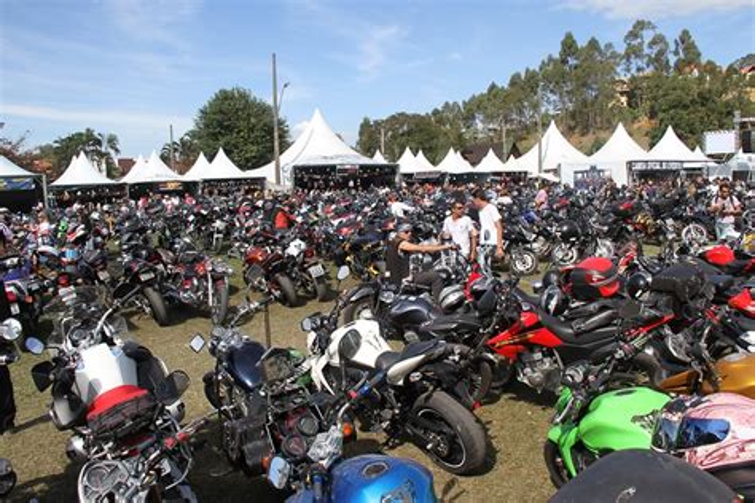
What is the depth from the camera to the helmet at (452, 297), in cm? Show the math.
Edge pixels: (439, 297), (466, 297)
Real size parallel to the image plane ≈ 25.9 cm
Apparent size = 466 - 439 = 27 px
Focal length ≈ 590 px
Depth = focal length × real size / apparent size = 590 × 25.9 / 27 = 566.0 cm
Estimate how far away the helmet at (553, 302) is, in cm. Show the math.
Edge pixels: (554, 285), (554, 315)
Real size parallel to the image plane ≈ 26.8 cm
Apparent size = 315 - 285 = 30 px
Depth = focal length × real size / apparent size = 590 × 26.8 / 30 = 527.1 cm
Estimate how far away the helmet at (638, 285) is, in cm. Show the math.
Edge pixels: (625, 285), (650, 285)
Real size parallel to the image plane ≈ 25.1 cm
Apparent size = 650 - 625 = 25 px
Depth = focal length × real size / apparent size = 590 × 25.1 / 25 = 592.4 cm
